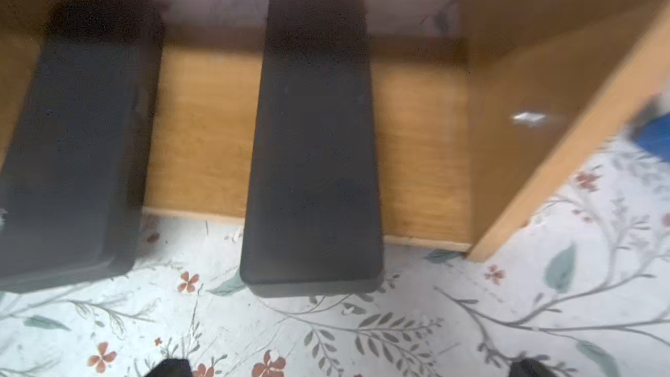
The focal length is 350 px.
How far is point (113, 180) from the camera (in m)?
0.194
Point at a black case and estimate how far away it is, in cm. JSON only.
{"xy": [314, 245], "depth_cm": 16.8}
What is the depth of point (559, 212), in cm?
21.6
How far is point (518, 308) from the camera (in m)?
0.193
